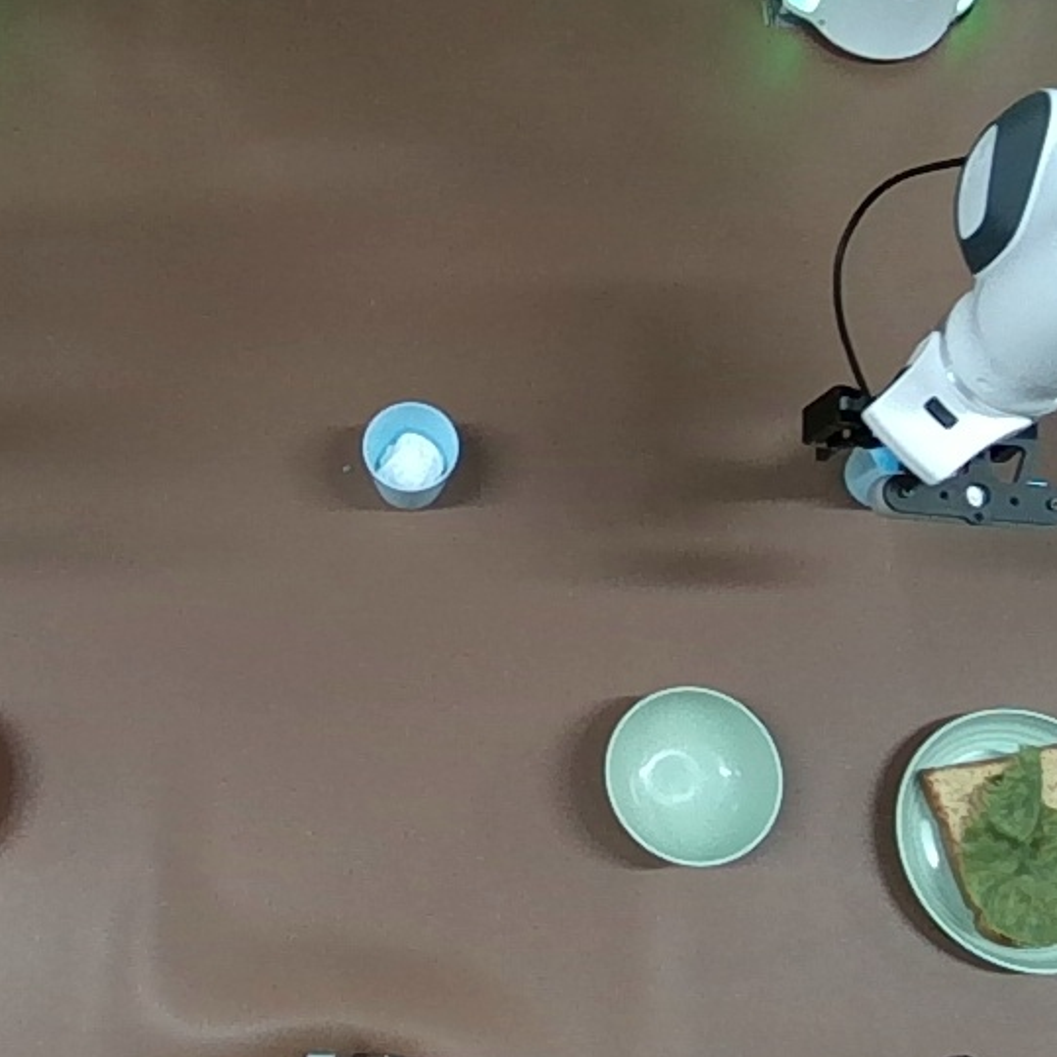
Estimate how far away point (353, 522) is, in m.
1.105
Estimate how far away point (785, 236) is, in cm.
119.3
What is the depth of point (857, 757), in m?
1.027
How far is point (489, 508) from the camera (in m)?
1.110
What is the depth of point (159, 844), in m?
1.015
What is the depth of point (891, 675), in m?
1.050
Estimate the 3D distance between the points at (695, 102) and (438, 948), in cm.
81.8
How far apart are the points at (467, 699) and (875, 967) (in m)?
0.367
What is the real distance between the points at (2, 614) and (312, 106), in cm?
56.3
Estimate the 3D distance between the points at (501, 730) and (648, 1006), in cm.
23.1
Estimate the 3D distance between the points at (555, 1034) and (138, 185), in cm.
82.7
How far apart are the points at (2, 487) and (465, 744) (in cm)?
45.9
